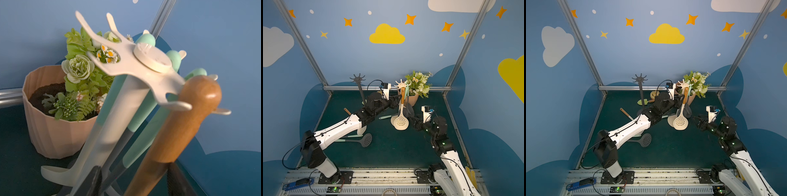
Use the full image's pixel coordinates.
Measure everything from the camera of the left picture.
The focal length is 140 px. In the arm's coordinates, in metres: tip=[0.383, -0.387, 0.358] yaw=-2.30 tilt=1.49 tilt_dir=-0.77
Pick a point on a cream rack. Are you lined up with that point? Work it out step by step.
Cream rack: at (152, 60)
Going straight down, the gripper lands at: (134, 167)
Offset right in the image ≈ -0.016 m, ignoring height (the point only appears right of the landing spot because of the viewpoint)
Offset up in the image ≈ 0.030 m
Image right, in the arm's axes = (cos(yaw), sin(yaw)) = (cos(-2.30), sin(-2.30)) = (-0.666, -0.746)
Image up, in the arm's axes = (-sin(yaw), cos(yaw)) = (0.746, -0.666)
Move = offset right × image right + offset up × image up = -0.016 × (-0.666, -0.746) + 0.030 × (0.746, -0.666) = (0.033, -0.008) m
Goal = tip + move = (0.383, -0.387) + (0.033, -0.008) = (0.416, -0.395) m
Length of the move = √(0.033² + (-0.008)²) = 0.034 m
Lined up (within 0.02 m)? 0.034 ≥ 0.02, so no
